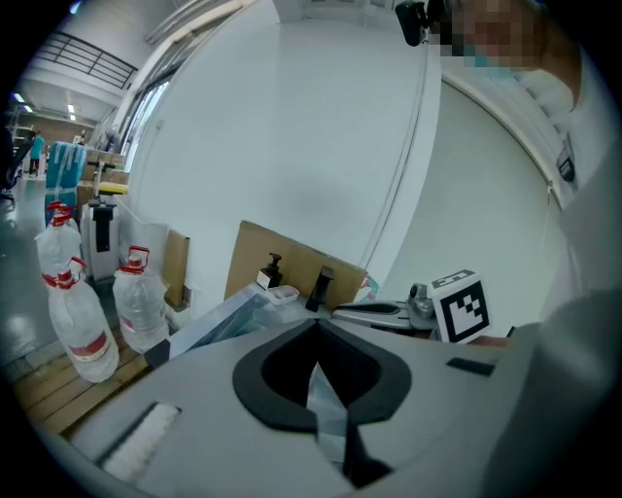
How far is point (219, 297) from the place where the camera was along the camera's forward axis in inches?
28.71

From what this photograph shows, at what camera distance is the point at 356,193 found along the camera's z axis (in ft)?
1.862

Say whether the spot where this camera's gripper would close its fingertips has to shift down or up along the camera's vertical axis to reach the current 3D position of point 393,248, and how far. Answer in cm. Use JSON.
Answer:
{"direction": "up", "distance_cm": 5.2}

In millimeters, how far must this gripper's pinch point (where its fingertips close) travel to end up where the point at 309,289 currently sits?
518

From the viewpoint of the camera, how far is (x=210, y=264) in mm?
711

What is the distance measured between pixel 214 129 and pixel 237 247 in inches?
28.24

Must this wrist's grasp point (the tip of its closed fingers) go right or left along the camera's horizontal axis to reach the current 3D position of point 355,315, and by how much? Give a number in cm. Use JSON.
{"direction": "right", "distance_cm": 4.6}

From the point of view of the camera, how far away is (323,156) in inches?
22.26

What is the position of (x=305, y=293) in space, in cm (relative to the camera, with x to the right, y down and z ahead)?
(-3.1, 19.6, 61.8)

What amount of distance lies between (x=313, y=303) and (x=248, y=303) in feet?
0.760

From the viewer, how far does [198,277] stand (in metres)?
0.739

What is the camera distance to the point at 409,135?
495 mm

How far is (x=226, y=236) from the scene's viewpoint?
673 mm

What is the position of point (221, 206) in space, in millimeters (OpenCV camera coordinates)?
(-465, -211, 659)

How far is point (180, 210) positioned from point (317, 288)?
937 mm

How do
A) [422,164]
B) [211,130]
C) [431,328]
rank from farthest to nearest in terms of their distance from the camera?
[211,130]
[422,164]
[431,328]

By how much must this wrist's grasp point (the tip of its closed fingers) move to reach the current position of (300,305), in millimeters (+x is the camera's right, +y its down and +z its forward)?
(-53, 166, 423)

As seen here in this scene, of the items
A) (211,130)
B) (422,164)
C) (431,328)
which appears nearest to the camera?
(431,328)

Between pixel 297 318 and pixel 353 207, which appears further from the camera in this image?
pixel 353 207

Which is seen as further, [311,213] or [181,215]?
[181,215]

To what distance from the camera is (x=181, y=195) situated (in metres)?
0.696

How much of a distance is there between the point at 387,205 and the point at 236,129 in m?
0.841

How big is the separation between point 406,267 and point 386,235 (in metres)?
0.301

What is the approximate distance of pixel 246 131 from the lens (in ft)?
1.947

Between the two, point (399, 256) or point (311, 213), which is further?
point (399, 256)

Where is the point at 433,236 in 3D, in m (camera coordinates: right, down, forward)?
(0.662, -0.062, 0.666)

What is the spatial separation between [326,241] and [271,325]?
0.399 meters
